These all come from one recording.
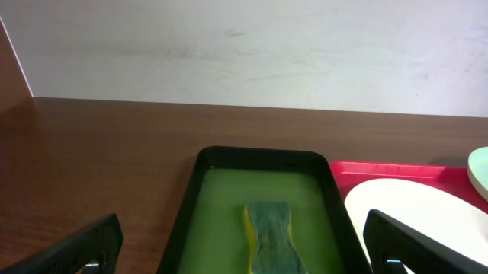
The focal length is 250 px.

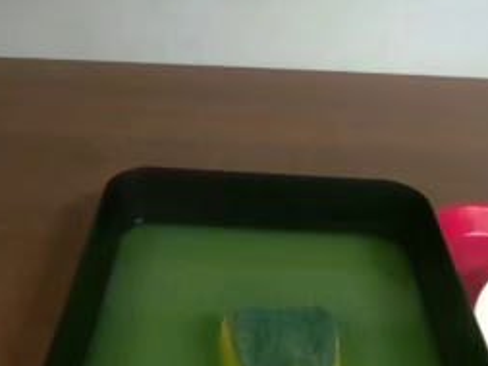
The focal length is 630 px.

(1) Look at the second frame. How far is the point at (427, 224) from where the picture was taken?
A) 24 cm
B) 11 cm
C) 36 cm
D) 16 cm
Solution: C
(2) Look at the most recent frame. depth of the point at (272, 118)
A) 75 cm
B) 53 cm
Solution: B
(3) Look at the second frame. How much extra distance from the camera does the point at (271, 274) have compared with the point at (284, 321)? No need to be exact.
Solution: 6 cm
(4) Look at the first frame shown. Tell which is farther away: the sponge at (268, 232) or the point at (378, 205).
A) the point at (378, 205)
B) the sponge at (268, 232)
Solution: A
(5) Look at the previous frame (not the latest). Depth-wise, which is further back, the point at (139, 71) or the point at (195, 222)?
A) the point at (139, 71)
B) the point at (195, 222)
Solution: A
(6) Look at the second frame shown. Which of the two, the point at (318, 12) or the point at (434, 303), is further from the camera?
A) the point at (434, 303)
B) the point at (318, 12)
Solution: B
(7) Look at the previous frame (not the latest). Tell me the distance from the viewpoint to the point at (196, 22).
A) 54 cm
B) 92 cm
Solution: A
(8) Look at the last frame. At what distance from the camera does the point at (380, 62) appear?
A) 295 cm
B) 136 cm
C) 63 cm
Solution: C
